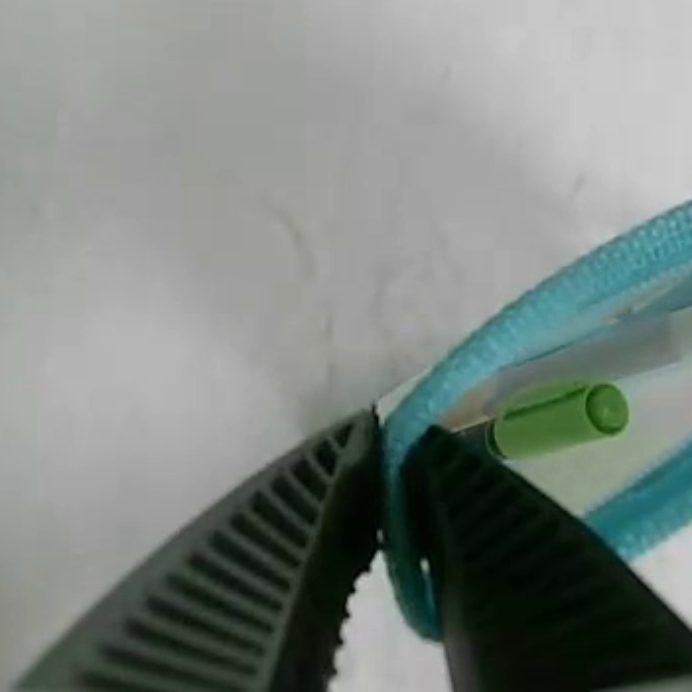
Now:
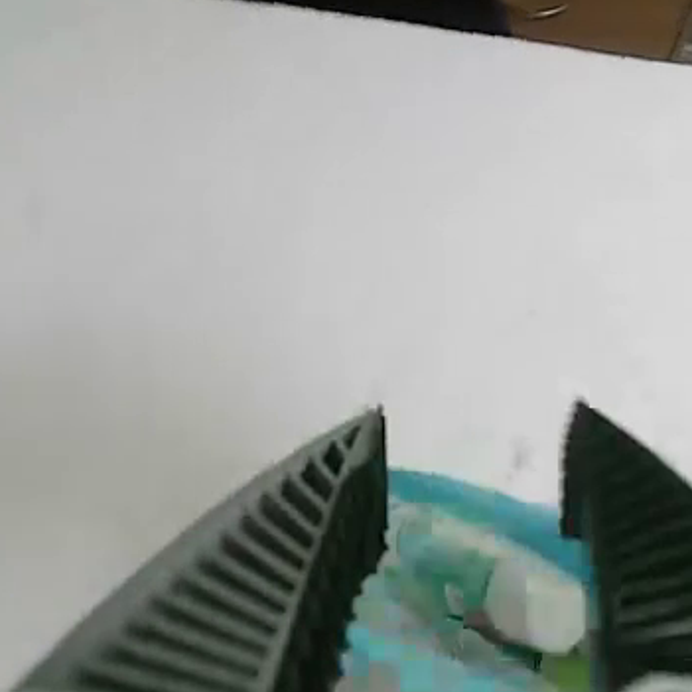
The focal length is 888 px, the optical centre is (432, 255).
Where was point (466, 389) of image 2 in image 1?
[671, 172]
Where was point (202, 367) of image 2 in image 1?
[385, 81]
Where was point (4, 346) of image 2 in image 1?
[180, 8]
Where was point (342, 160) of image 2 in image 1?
out of view
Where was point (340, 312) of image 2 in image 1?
[547, 52]
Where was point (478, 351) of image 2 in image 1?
out of view
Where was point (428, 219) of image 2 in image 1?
out of view
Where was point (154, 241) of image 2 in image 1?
out of view
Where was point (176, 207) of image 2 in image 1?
out of view
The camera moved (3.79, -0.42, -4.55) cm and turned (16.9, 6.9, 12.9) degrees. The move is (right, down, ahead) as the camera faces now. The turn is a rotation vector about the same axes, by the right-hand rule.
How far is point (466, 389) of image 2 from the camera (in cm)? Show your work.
Match in image 1: (671, 172)
Lens distortion: small
Corrected for the turn = (671, 172) rotated by (-16.9, -6.9, -12.9) degrees = (566, 394)
Parallax in x = 566 − 466 = 100 px
Pixels from centre = 566 − 432 = 134 px
Depth = (focal length × move right − pixels from centre × move ahead) ÷ parallax = (888 × 3.79 − 134 × (-4.55)) ÷ 100 = (3365.52 − (-609.7)) ÷ 100 = 3975.22 ÷ 100 = 39.8 cm
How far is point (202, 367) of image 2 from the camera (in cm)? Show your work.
Match in image 1: (385, 81)
Lens distortion: small
Corrected for the turn = (385, 81) rotated by (-16.9, -6.9, -12.9) degrees = (269, 370)
Parallax in x = 269 − 202 = 67 px
Pixels from centre = 269 − 432 = -163 px
Depth = (focal length × move right − pixels from centre × move ahead) ÷ parallax = (888 × 3.79 − (-163) × (-4.55)) ÷ 67 = (3365.52 − 741.65) ÷ 67 = 2623.87 ÷ 67 = 39.2 cm
